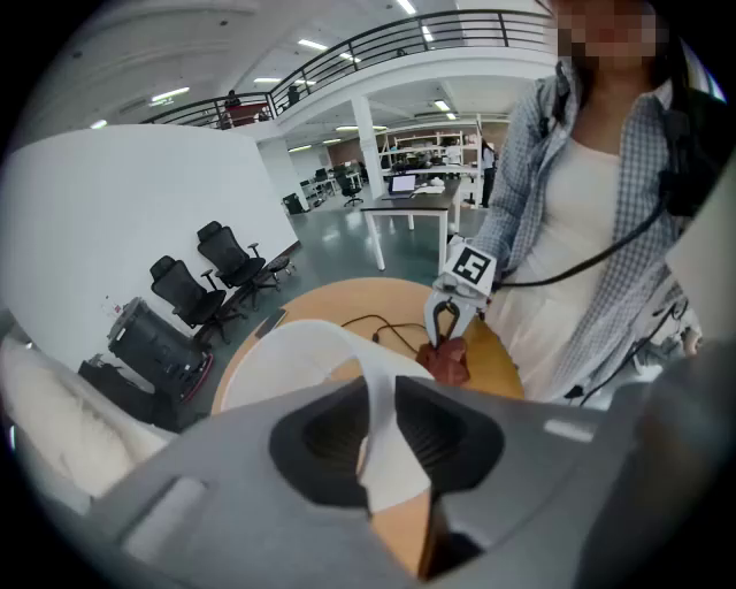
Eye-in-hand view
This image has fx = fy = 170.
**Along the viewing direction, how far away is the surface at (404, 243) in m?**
~2.21 metres

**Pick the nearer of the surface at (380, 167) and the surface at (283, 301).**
the surface at (283, 301)

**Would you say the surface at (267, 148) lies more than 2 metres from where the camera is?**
yes

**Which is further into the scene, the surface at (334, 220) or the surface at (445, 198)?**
the surface at (334, 220)

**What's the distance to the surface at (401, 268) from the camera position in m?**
~1.84 metres

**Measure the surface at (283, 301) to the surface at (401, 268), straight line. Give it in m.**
~1.39 metres

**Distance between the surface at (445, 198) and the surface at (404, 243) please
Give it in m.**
~0.97 metres

